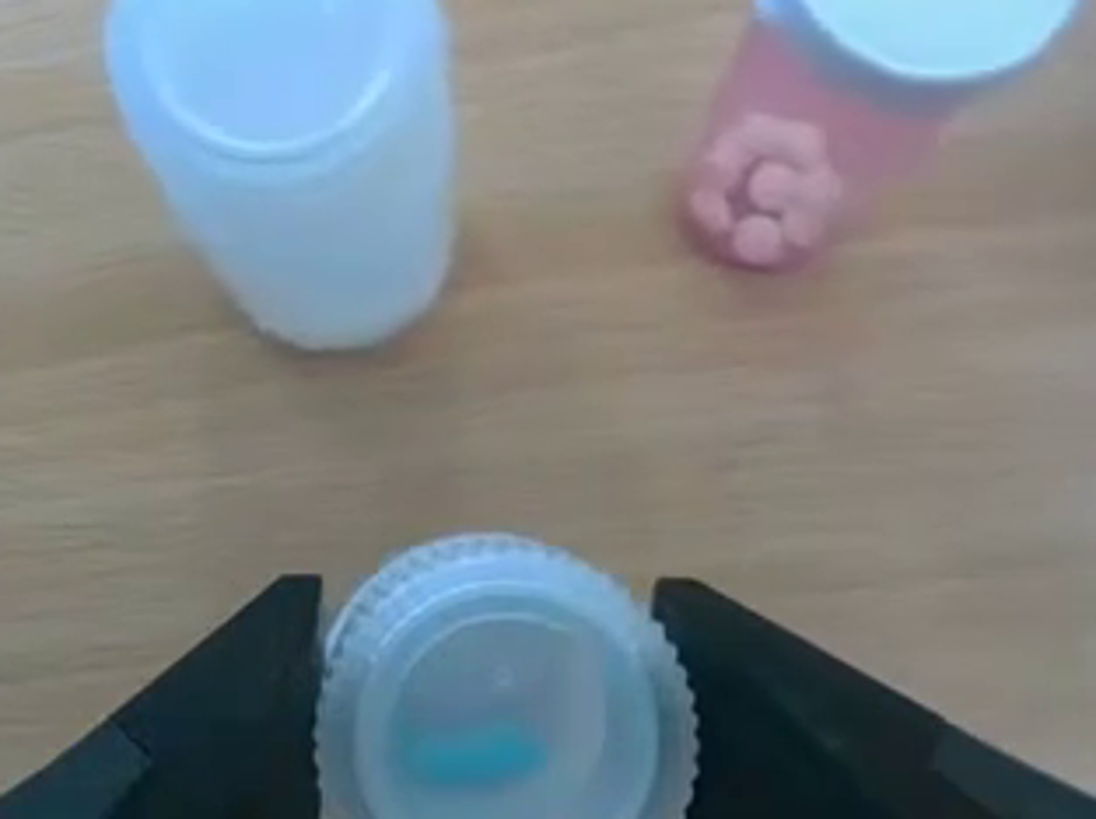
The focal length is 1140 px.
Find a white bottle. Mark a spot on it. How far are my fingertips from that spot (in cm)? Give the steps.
Where the fingertips would meet: at (493, 628), depth ≈ 11.0 cm
White bottle: at (278, 106), depth ≈ 10.3 cm
Forward = object depth − fingertip depth = 10.3 − 11.0 = -0.7 cm
Right of the fingertips ≈ -2.0 cm
Down from the fingertips ≈ -4.8 cm
Total distance = √(forward² + right² + down²) = √((-0.7)² + (-2.0)² + (-4.8)²) = 5.2 cm
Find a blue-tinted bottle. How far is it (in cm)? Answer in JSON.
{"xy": [505, 733], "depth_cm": 9.1}
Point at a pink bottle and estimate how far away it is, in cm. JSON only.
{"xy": [887, 1], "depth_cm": 9.8}
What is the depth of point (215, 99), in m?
0.10
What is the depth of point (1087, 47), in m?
0.16
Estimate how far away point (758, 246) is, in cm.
15.0
